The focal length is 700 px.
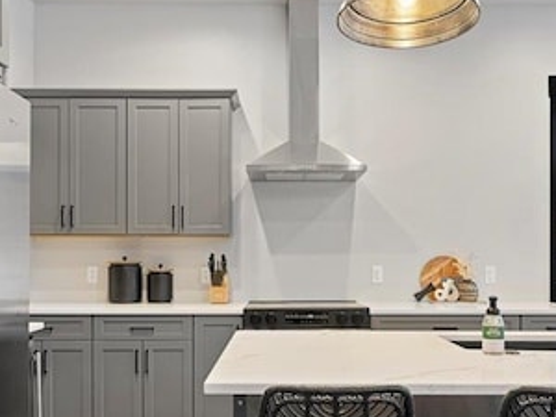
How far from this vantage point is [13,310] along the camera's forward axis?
247cm

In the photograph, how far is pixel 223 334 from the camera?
422 cm

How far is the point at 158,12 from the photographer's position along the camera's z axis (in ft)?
16.2

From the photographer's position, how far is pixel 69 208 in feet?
14.7

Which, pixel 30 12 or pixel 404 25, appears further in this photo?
pixel 30 12

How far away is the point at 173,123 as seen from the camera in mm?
4512

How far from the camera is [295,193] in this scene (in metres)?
4.83

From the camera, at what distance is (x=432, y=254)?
481 centimetres

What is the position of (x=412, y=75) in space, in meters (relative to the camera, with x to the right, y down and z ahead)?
(0.93, -0.92, 4.90)

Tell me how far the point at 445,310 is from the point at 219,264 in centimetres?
154

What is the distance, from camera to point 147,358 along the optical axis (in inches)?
165

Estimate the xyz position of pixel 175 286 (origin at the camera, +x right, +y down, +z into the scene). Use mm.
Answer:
(-705, 538, 4755)

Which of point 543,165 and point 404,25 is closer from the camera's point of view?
point 404,25

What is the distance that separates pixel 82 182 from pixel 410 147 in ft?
7.29

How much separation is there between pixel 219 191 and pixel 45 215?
3.70 feet

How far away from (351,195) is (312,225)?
1.11ft

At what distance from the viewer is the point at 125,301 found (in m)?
4.57

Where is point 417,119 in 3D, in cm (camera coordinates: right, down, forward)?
(97, -61, 489)

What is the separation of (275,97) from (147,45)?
95 centimetres

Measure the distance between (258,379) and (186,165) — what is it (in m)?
2.89

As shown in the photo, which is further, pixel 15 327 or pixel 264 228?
pixel 264 228
